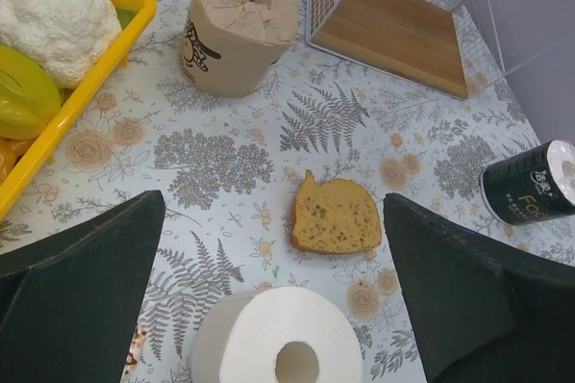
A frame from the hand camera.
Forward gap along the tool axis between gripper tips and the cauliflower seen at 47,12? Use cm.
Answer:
About 20.1 cm, forward only.
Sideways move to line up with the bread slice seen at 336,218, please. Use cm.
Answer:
Around 6.6 cm right.
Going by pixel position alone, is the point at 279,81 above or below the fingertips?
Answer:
In the 2D image, the point at 279,81 is above the fingertips.
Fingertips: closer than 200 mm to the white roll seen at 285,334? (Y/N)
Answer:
Y
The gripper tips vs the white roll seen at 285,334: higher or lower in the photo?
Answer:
The gripper tips are higher in the photo.
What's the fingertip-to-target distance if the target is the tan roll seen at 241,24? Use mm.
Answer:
roughly 242 mm
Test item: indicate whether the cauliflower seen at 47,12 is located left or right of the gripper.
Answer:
Left, that's it.
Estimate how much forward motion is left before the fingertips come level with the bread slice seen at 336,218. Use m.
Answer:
0.129 m in the pointing direction.
